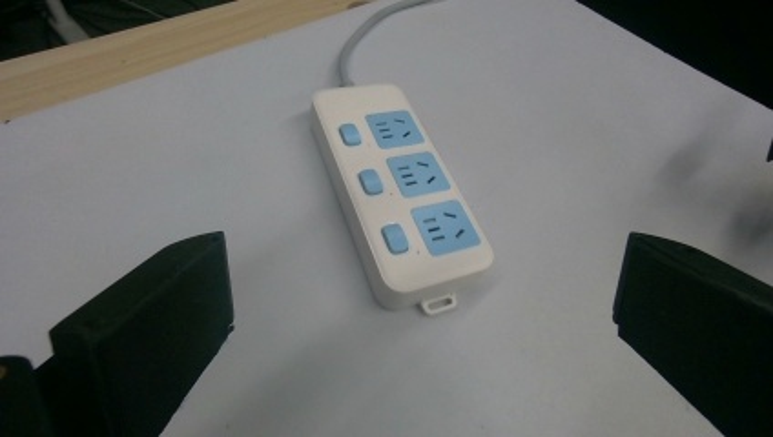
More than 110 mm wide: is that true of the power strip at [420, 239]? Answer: no
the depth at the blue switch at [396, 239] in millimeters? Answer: 228 mm
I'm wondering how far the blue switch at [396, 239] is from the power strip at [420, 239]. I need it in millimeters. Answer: 14 mm
